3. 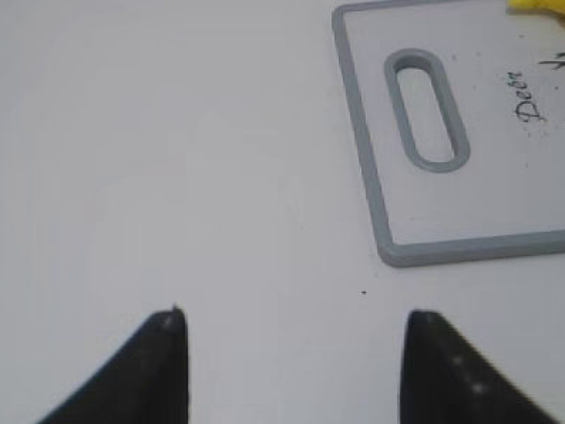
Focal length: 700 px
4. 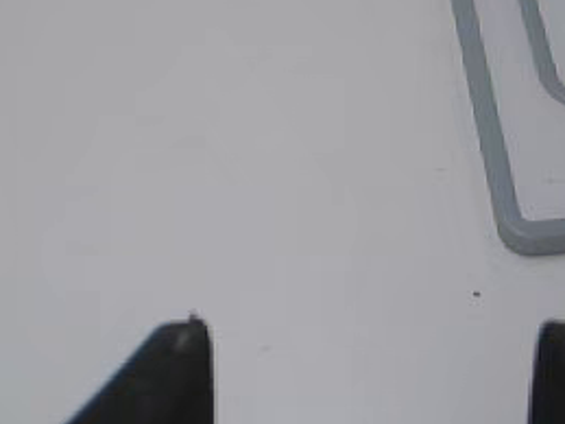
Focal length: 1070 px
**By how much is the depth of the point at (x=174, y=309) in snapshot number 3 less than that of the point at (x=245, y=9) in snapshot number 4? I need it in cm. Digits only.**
8.9

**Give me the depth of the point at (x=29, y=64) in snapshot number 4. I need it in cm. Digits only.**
46.8

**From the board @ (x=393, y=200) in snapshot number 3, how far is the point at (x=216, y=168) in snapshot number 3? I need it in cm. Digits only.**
11.3

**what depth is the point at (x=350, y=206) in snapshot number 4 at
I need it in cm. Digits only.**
40.8

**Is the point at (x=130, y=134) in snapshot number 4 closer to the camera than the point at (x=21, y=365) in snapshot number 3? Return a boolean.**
false

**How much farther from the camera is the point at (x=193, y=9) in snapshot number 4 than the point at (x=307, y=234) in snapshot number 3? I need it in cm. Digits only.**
6.9

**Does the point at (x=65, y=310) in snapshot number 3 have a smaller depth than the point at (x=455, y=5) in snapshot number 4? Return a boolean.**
true

